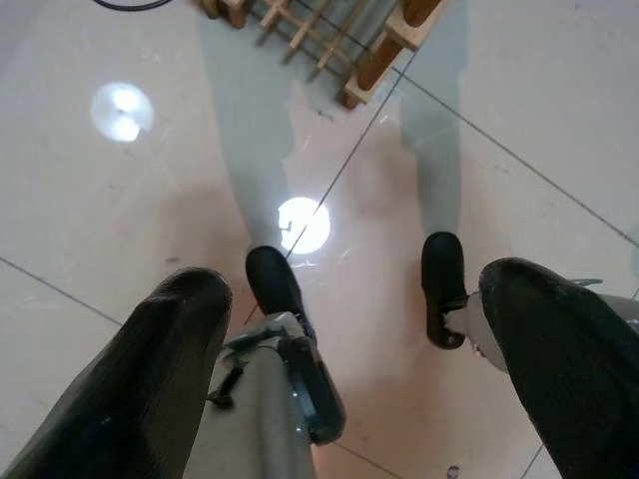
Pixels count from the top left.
1. How far back from the lens is the surface at (171,18)? Answer in a sentence.
The surface at (171,18) has a depth from the camera of 58.4 cm.
2. The surface at (414,179) from the surface at (20,382), distance? Answer in a sentence.
The surface at (414,179) and the surface at (20,382) sit about 68.1 cm from each other.
3. Roughly how far is the surface at (3,84) from the surface at (331,172) in the actual scene? Answer in a sentence.
distance from the surface at (3,84) to the surface at (331,172) is roughly 48.3 cm
4. the depth at the surface at (331,172)? Answer in a sentence.
The distance from the camera to the surface at (331,172) comes out to 64.2 cm.
5. What's the camera depth reading for the surface at (228,206)? Answer in a sentence.
The estimated depth of the surface at (228,206) from the camera is 62.9 cm.
6. Answer this for the image: the surface at (20,382) closer to the camera than the surface at (149,327)? Write 1 for yes and 0 for no.
0
